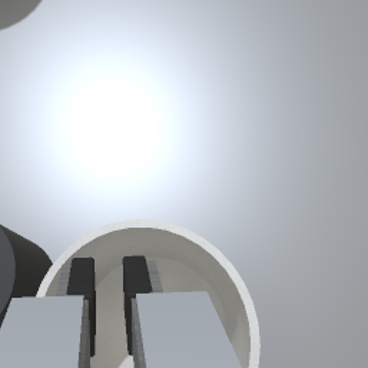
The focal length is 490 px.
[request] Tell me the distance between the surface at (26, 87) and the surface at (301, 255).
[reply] 18.5 cm
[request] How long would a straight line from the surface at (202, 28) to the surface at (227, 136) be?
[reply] 7.3 cm
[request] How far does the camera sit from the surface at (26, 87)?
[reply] 29.3 cm
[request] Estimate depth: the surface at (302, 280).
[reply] 26.5 cm
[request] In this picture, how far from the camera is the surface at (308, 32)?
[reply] 30.3 cm
